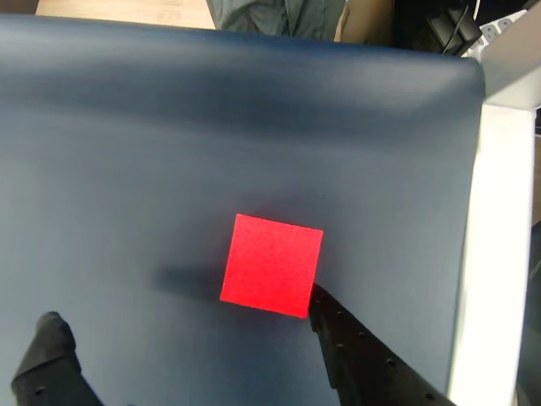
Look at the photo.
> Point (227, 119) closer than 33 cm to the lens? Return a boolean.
True
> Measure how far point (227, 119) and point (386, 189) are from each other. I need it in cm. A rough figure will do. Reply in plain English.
~10 cm
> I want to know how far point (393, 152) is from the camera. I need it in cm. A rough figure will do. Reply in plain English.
About 14 cm.
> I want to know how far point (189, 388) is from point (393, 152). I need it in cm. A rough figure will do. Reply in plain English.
18 cm
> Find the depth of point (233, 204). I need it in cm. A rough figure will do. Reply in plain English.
About 14 cm from the camera.
